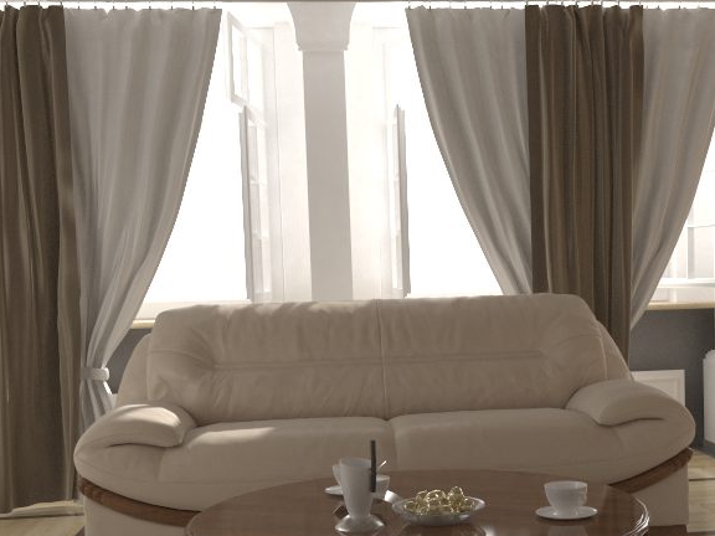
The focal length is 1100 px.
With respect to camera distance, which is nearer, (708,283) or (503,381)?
(503,381)

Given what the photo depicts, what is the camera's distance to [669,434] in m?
3.70

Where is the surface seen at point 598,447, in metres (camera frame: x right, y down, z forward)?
(0.83, 0.62, 3.70)

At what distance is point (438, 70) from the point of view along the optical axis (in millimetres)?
5122

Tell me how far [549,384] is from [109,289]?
2043 mm

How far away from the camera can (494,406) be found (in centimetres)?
423

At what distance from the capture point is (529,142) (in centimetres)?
504

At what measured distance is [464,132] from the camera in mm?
5126

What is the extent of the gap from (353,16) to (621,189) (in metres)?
1.60

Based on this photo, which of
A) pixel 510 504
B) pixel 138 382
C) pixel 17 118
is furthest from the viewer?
pixel 17 118

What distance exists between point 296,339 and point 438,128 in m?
1.36

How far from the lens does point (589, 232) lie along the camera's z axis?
16.6ft

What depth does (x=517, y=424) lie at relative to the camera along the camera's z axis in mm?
3759

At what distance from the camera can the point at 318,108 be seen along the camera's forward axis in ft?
17.8

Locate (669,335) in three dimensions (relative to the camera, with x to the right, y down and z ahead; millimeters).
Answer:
(1694, 364, 5854)

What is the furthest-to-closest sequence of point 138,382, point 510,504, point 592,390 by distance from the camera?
1. point 138,382
2. point 592,390
3. point 510,504

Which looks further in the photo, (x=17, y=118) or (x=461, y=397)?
(x=17, y=118)

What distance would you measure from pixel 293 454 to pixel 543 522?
4.25 feet

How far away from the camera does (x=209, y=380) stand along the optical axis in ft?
13.7

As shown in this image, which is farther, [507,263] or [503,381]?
[507,263]

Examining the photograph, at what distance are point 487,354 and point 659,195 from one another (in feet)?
4.57

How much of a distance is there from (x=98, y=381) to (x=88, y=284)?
0.44m

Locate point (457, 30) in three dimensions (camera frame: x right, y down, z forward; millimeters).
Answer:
(459, -1079, 5081)
